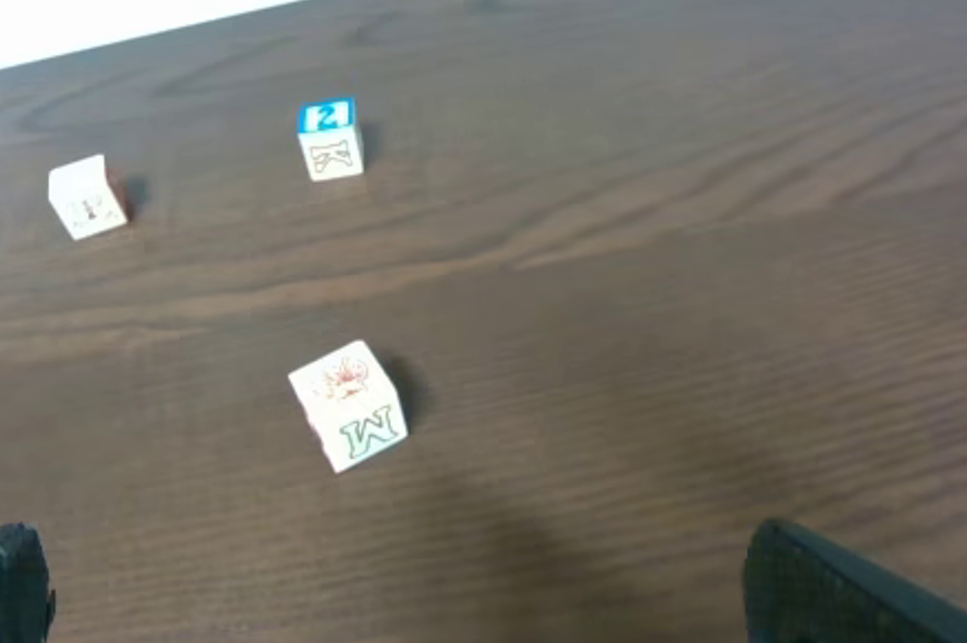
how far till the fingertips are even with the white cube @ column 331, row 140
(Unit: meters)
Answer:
0.304 m from the fingertips.
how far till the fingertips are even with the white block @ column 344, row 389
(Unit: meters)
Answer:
0.149 m from the fingertips.
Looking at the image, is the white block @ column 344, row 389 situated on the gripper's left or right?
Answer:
Left!
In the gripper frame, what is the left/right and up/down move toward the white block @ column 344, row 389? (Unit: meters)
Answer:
To center the white block @ column 344, row 389 on the tool axis, the gripper moves 0.016 m to the left and 0.058 m down.
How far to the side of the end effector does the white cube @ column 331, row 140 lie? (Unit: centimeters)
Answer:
For the white cube @ column 331, row 140: 3.0 cm to the left.
